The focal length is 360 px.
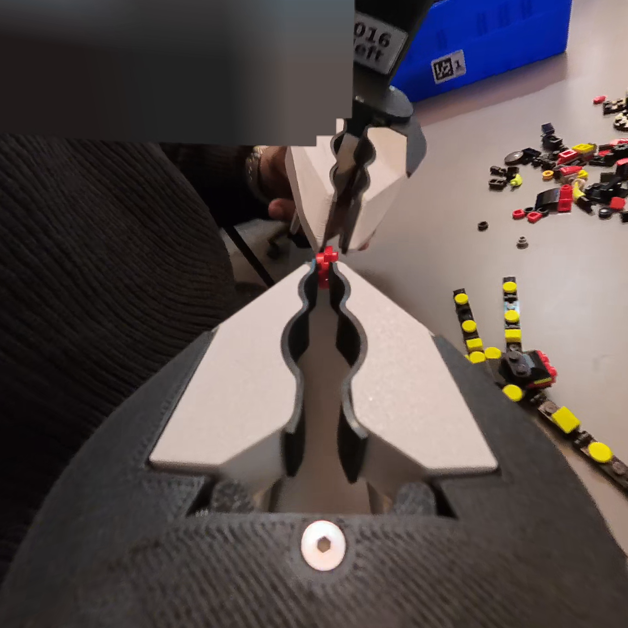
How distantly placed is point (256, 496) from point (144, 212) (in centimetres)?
22.2

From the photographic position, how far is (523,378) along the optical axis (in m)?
0.175

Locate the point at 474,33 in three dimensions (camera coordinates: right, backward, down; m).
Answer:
(0.196, -0.413, -0.342)

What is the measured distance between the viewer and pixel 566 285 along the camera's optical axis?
0.720 ft

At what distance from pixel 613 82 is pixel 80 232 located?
474 mm

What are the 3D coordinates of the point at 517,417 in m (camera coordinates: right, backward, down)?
(0.041, -0.073, 0.020)

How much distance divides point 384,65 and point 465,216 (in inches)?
5.32

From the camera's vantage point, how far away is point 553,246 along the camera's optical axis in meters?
0.241

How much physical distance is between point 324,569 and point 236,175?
0.325 metres

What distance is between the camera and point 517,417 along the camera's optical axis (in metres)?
0.073

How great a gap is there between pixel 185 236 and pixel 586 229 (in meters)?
0.284

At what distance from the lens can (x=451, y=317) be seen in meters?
0.241

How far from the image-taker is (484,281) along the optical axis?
0.248 metres

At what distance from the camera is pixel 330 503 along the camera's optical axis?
0.200 m

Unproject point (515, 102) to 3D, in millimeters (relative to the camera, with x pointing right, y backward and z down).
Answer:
(225, -383, -237)

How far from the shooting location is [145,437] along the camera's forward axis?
2.79 inches

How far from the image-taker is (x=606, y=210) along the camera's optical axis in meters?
0.237

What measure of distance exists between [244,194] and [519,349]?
10.22 inches
